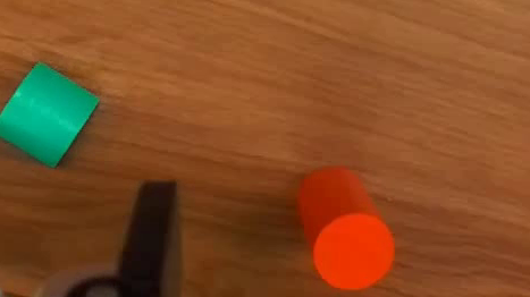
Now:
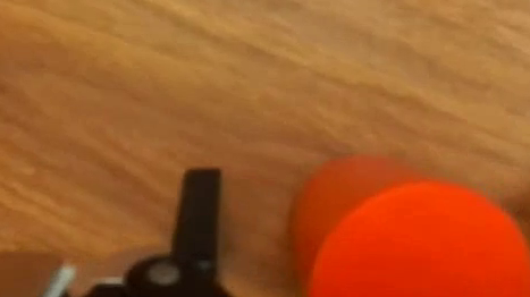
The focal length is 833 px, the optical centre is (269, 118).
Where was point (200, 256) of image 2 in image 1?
on the gripper
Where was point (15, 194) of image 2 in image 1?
out of view
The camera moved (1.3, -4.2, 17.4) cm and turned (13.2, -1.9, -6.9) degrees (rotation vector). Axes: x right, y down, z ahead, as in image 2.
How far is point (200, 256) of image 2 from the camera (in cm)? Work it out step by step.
Match in image 1: it moves with the camera, so can't triangulate
Depth: about 12.5 cm
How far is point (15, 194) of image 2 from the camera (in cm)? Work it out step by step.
Match in image 1: out of view, so can't triangulate
Depth: about 17.8 cm
